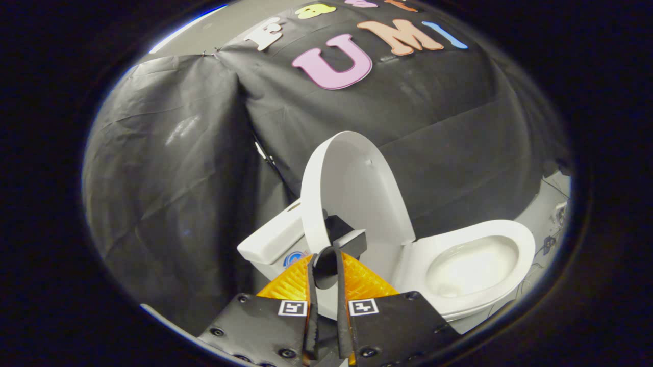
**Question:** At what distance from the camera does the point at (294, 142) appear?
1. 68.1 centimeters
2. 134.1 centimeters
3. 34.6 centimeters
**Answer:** 1

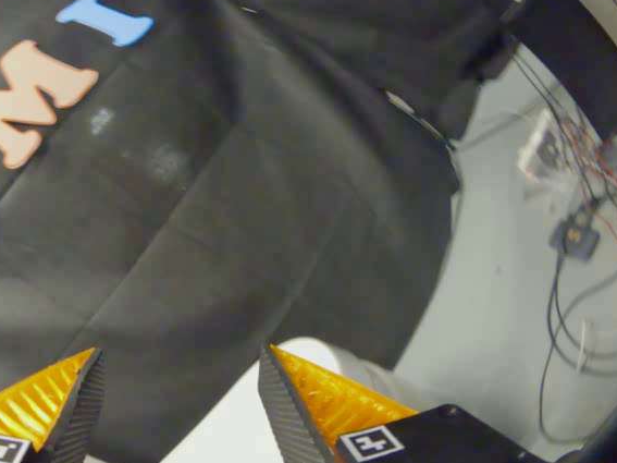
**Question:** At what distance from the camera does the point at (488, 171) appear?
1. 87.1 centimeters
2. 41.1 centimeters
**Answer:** 1

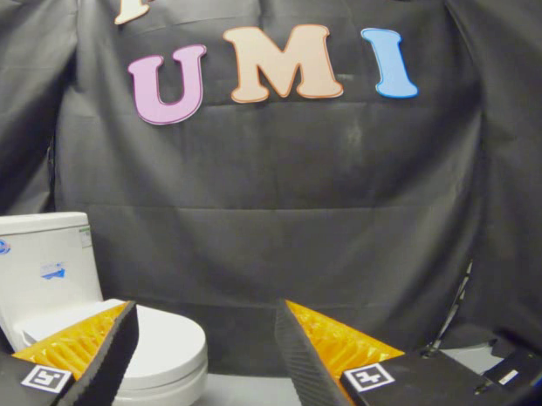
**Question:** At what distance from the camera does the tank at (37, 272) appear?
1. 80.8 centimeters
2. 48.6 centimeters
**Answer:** 2

